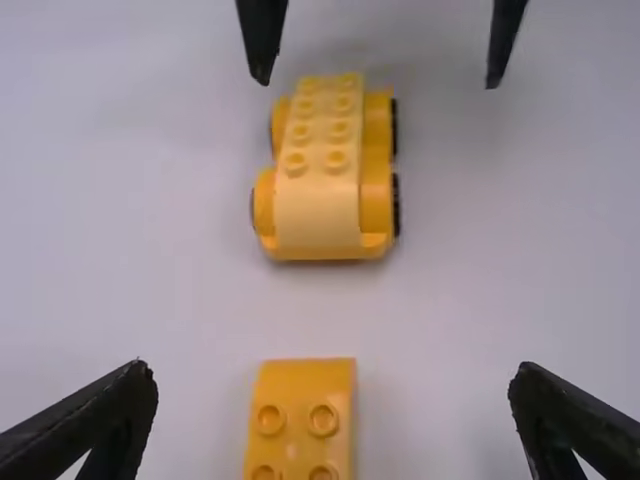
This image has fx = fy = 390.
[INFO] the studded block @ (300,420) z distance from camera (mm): 116
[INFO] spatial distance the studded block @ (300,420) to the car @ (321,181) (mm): 81
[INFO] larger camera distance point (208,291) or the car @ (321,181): point (208,291)
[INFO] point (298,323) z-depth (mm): 158
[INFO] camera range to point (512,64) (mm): 224
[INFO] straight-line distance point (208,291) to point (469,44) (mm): 213
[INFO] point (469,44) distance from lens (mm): 240
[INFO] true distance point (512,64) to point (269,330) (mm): 201
